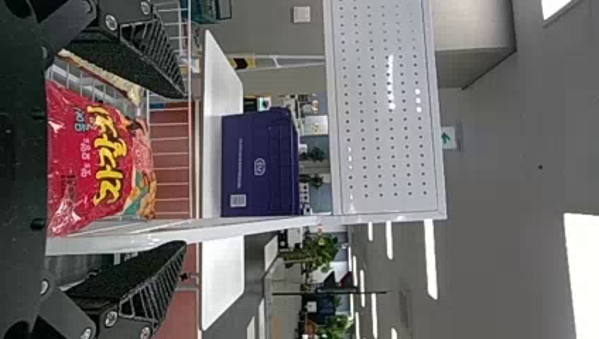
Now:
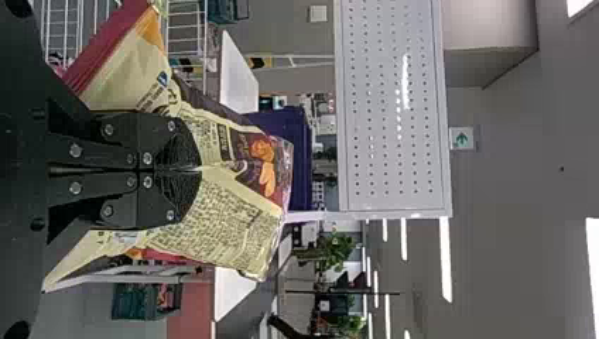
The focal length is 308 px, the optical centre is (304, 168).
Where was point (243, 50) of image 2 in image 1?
[226, 50]
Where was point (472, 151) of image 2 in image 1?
[455, 151]
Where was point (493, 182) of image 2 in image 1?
[475, 181]
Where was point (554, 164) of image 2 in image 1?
[533, 162]
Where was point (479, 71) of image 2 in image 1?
[460, 72]
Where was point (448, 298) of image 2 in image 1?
[434, 296]
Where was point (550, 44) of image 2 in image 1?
[526, 46]
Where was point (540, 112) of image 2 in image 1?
[518, 111]
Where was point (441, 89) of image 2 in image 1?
[433, 89]
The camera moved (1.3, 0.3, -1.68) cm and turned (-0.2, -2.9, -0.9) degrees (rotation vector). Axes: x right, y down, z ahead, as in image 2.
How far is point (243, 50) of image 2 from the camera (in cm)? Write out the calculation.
In image 1: (226, 50)
Lens distortion: small
Corrected for the turn = (226, 50) rotated by (0.2, 2.9, 0.9) degrees = (244, 49)
Shift in x = 244 - 243 = 1 px, too small to triangulate
Depth by eye ≈ 237.1 cm
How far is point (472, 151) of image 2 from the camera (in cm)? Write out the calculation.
In image 1: (455, 151)
Lens distortion: small
Corrected for the turn = (455, 151) rotated by (0.2, 2.9, 0.9) degrees = (475, 152)
Shift in x = 475 - 472 = 3 px, too small to triangulate
Depth by eye ≈ 306.3 cm
